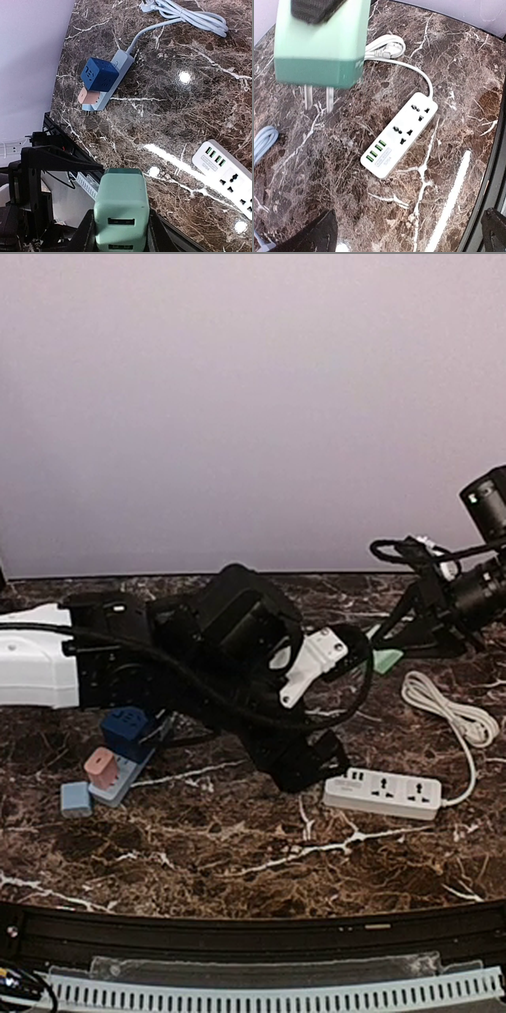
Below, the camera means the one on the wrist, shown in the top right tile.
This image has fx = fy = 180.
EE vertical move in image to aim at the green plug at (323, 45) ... Up.
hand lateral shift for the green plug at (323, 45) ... 3.4 centimeters to the left.
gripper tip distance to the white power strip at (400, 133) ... 20.0 centimeters.
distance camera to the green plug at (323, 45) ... 5.9 centimeters.
